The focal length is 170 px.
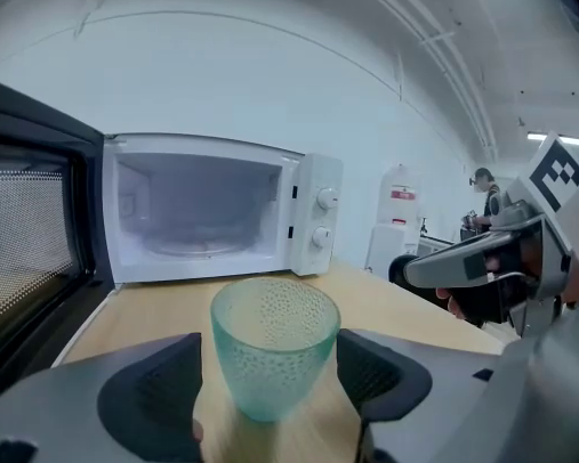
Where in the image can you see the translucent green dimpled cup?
[274, 342]

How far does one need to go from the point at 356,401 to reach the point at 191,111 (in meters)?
1.044

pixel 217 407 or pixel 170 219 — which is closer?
pixel 217 407

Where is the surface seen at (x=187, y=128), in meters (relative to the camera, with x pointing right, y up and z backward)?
(-0.468, 0.510, -0.687)

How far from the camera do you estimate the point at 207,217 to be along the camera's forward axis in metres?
0.497

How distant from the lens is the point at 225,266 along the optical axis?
0.291m

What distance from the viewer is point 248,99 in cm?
79.5

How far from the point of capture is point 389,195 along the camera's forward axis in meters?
1.293

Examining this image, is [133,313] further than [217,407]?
Yes

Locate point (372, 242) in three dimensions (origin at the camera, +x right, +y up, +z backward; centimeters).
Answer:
(69.8, -8.1, -139.0)

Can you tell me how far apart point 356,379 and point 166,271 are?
0.963 ft

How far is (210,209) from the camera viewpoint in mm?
498

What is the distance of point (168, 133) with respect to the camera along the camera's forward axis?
20.2cm

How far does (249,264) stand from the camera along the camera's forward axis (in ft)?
1.027

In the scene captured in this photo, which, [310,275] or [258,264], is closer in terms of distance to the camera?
[258,264]

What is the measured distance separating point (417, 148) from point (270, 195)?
2.020 meters

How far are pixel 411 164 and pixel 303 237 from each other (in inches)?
72.66

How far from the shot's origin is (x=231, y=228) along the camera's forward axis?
0.519m
